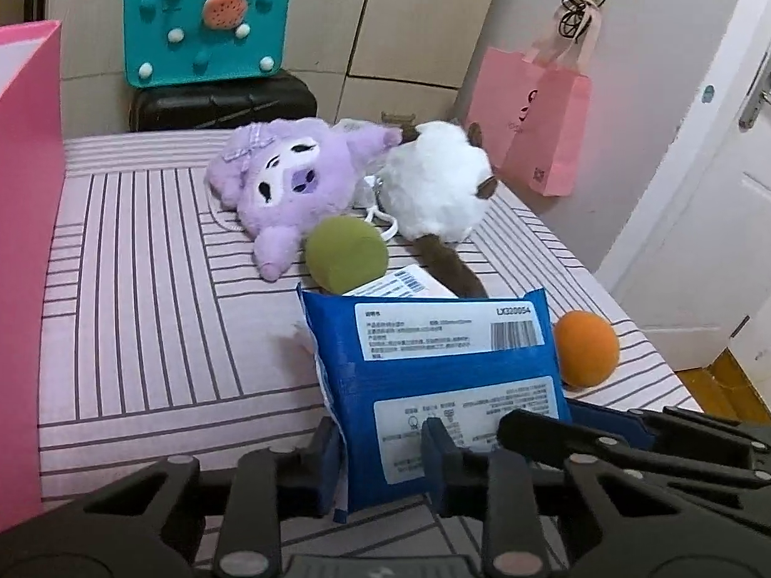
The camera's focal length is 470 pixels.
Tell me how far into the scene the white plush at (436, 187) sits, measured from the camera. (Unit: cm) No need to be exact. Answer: 27cm
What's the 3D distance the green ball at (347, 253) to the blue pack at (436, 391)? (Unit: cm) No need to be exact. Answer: 9cm
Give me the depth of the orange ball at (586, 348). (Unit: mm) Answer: 229mm
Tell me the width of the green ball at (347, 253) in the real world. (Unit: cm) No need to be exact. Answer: 4cm
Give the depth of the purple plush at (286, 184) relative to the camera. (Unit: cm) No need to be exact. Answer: 25cm
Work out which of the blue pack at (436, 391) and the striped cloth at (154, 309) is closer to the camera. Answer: The blue pack
